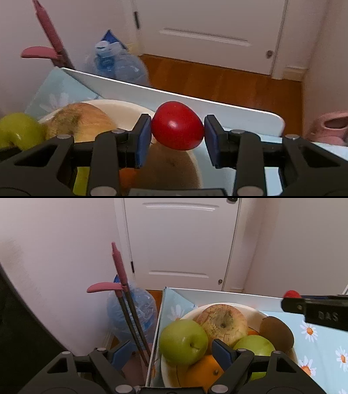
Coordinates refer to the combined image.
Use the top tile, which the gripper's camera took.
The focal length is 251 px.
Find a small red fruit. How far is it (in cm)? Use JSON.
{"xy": [177, 126], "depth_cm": 13.2}
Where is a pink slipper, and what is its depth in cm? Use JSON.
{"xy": [333, 125], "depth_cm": 56.5}
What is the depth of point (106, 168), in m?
0.070
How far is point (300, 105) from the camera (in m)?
1.166
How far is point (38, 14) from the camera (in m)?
0.379
